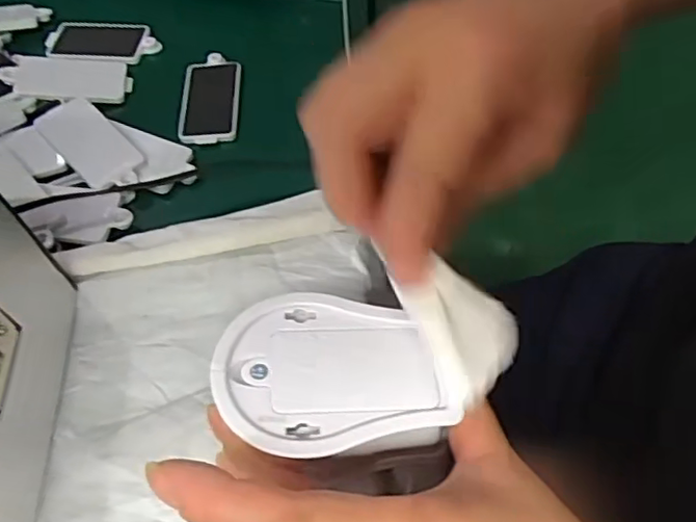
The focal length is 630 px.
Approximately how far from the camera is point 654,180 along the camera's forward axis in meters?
1.275

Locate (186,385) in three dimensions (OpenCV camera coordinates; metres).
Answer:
(-0.072, 0.056, 0.284)

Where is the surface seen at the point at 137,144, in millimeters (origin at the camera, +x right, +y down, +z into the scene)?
(-116, -64, 349)

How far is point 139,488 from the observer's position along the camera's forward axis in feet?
0.854

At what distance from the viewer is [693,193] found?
1.272 metres

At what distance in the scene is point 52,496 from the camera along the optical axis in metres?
0.262

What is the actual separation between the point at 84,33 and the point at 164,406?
26.0 centimetres

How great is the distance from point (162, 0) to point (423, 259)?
0.985ft

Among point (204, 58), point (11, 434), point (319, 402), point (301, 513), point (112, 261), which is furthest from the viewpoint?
point (204, 58)

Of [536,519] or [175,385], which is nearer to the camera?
[536,519]

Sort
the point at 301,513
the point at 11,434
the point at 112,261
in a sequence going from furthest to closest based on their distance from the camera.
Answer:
1. the point at 112,261
2. the point at 11,434
3. the point at 301,513

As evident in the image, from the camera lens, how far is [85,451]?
269mm

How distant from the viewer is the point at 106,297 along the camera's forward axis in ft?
1.003

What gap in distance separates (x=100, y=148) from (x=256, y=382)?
187mm

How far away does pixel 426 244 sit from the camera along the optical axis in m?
0.211

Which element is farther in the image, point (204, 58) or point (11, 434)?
point (204, 58)

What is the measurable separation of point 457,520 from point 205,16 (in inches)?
13.71

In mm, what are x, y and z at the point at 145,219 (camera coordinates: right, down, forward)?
(-107, -22, 336)

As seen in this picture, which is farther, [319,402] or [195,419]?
[195,419]

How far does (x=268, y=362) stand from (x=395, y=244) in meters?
0.065

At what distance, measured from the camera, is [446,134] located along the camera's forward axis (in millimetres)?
194

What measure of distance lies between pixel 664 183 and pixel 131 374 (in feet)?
4.089

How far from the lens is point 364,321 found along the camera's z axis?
0.798ft
